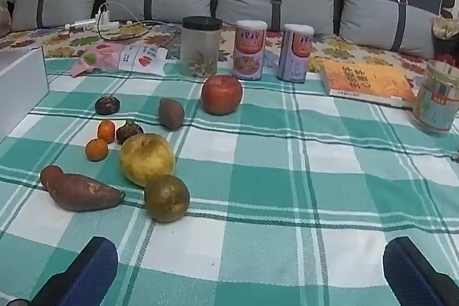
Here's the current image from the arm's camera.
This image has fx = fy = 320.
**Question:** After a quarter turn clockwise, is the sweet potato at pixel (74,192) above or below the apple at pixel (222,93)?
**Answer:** above

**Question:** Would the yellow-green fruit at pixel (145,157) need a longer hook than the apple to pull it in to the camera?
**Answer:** no

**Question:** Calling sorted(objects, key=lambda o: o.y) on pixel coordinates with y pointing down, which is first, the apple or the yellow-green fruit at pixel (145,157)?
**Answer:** the apple

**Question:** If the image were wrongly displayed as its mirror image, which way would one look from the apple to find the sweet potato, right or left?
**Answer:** right

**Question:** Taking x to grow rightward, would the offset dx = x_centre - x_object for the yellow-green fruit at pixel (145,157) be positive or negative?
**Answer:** positive

